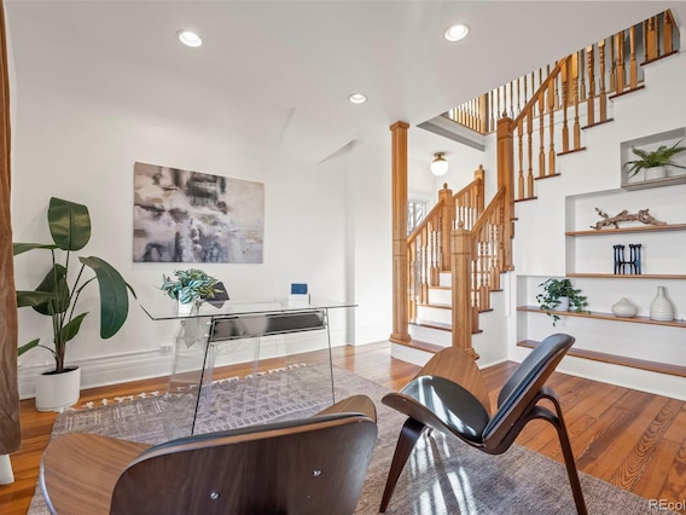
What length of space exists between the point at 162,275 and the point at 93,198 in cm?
87

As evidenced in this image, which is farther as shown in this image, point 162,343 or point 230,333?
point 162,343

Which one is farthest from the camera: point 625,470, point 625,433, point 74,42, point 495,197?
point 495,197

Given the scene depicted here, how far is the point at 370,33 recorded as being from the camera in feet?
7.27

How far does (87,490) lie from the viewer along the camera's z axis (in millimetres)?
895

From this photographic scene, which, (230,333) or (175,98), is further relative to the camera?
(175,98)

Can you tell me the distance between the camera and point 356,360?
3621mm

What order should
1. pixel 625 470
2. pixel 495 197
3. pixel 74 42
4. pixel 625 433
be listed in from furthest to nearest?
pixel 495 197 → pixel 74 42 → pixel 625 433 → pixel 625 470

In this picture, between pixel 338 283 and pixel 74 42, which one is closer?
pixel 74 42

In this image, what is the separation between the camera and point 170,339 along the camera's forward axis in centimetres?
316

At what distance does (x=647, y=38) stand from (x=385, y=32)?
258 cm

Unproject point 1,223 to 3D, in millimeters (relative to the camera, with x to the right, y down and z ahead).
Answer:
(-1511, -152, 1409)

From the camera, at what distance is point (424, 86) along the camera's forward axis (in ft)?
9.34

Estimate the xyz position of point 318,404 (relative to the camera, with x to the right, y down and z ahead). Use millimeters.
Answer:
(-196, 1150, 2516)

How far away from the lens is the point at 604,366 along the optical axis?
9.80 feet

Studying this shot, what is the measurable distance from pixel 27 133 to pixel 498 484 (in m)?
4.00

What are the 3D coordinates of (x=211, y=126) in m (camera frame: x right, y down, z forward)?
(-1.37, -1.37, 3.35)

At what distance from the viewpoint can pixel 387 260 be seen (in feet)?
15.6

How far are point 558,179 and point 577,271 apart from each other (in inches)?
40.3

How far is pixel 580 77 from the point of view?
4100 millimetres

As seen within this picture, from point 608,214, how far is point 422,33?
2.67 m

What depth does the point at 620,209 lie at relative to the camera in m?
3.25

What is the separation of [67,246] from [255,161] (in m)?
1.93
